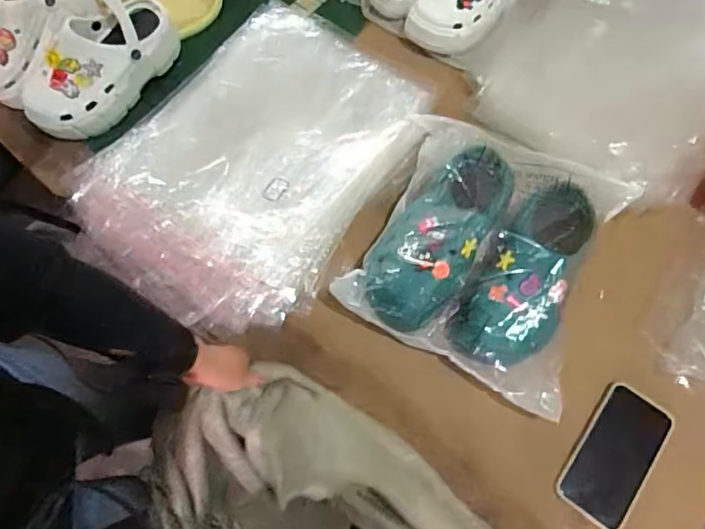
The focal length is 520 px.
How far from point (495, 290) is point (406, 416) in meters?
0.19

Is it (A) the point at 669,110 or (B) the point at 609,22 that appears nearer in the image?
(A) the point at 669,110

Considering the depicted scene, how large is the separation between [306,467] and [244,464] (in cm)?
13.1

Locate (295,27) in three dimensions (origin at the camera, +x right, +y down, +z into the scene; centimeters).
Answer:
(-8.5, -35.3, 77.6)

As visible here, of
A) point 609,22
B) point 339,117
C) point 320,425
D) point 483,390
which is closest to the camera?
point 320,425

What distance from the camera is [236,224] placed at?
2.202ft

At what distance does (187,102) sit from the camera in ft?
2.43

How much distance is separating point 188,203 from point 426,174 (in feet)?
1.04

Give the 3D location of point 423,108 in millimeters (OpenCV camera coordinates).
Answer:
(100, -222, 747)

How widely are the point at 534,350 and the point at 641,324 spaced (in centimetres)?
17.8

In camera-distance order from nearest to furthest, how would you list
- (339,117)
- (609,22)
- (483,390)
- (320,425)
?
1. (320,425)
2. (483,390)
3. (339,117)
4. (609,22)

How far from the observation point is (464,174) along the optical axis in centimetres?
66.2

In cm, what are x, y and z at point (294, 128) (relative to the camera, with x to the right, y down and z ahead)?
(-8.3, -19.4, 74.3)

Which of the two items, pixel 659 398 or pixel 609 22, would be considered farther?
pixel 609 22

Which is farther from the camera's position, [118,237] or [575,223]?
[118,237]

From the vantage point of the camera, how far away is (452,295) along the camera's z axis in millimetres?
617

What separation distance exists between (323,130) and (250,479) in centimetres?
47.8

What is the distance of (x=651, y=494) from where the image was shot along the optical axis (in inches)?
23.73

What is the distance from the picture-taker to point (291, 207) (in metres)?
0.68

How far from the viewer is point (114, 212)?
69.1cm

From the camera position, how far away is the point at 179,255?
0.68 m

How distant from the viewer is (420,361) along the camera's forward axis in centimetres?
66.8

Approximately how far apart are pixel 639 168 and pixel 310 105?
45.5 cm
